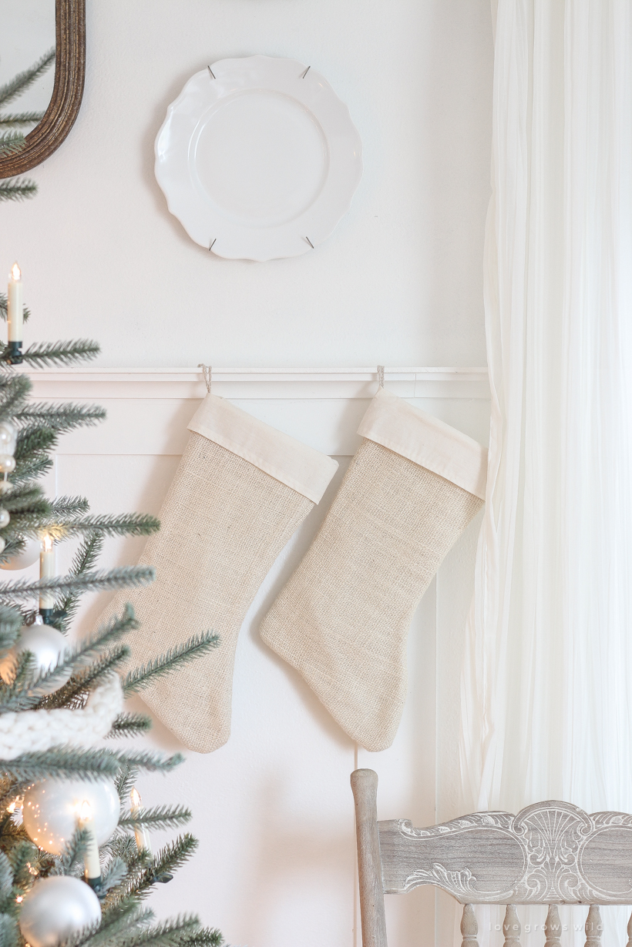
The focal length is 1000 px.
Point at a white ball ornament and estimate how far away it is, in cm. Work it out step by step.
Location: (66, 810)
Opposite edges: (23, 819), (119, 801)
Span in the image = sqrt((119 - 23)^2 + (819 - 801)^2) = 98 px
True span ≈ 8.9 cm
Distance from the camera = focal length * true span / span in the image = 1000 * 8.9 / 98 = 90.8 cm
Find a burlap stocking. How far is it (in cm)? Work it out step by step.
Location: (377, 564)
Opposite edges: (329, 709), (425, 414)
Span in the image = sqrt((425 - 329)^2 + (709 - 414)^2) = 310 px
True span ≈ 47.8 cm
Distance from the camera = focal length * true span / span in the image = 1000 * 47.8 / 310 = 154.2 cm
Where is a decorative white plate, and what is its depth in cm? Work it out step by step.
Location: (258, 158)
Opposite edges: (220, 61), (297, 255)
Span in the image = sqrt((297 - 220)^2 + (255 - 61)^2) = 209 px
True span ≈ 32.7 cm
Distance from the camera = focal length * true span / span in the image = 1000 * 32.7 / 209 = 156.5 cm
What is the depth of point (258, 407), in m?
1.60
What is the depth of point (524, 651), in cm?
148.5
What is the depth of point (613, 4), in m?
1.44
